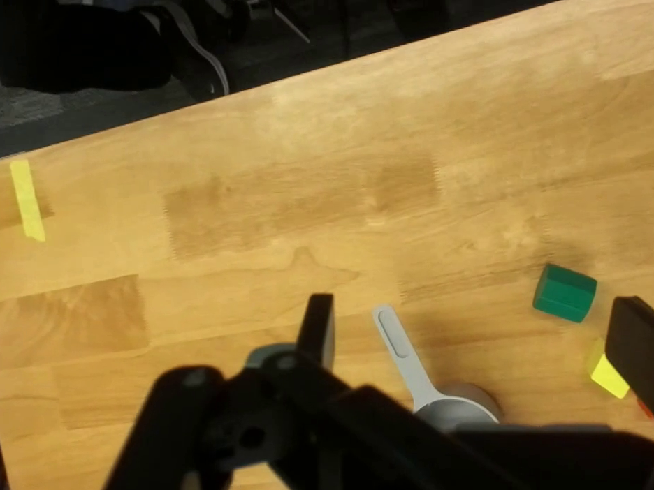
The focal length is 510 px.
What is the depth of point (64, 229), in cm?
53.8
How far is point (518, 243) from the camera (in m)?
0.433
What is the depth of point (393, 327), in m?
0.409
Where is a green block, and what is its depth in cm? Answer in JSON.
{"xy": [566, 288], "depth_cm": 39.2}
